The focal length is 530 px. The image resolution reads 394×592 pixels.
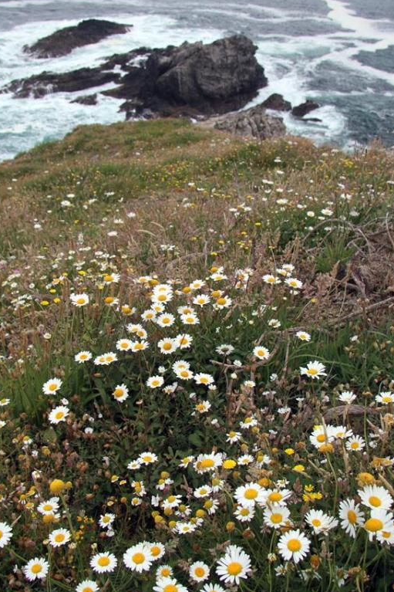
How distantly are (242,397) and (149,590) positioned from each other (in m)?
0.92

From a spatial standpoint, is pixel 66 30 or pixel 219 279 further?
pixel 66 30

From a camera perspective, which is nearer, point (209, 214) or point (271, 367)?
point (271, 367)

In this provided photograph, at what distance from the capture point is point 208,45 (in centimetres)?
3464

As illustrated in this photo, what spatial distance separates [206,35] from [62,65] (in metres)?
13.9

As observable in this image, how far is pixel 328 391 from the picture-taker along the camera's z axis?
315cm

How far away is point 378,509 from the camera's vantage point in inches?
66.1

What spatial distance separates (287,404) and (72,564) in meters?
1.43

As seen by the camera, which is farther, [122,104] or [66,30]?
[66,30]

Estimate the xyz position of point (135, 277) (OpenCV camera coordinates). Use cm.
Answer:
(-47, -14, 404)

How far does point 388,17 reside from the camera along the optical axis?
56.0 metres

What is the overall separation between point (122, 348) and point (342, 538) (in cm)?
165

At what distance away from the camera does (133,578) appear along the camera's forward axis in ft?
7.24

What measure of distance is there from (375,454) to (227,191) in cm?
609

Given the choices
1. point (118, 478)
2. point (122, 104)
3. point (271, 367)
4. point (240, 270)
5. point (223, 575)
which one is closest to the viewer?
point (223, 575)

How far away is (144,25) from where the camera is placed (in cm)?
5069

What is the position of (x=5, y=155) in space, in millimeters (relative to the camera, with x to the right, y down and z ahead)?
(-9264, -6768, 25336)

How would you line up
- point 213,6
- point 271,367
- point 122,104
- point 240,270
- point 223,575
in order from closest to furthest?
1. point 223,575
2. point 271,367
3. point 240,270
4. point 122,104
5. point 213,6

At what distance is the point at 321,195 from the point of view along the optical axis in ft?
19.7

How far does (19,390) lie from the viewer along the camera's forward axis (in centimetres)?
309

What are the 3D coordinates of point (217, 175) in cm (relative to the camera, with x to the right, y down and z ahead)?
(43, -257, 1135)

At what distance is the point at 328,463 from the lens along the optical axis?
2.07 metres

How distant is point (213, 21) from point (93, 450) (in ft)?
187
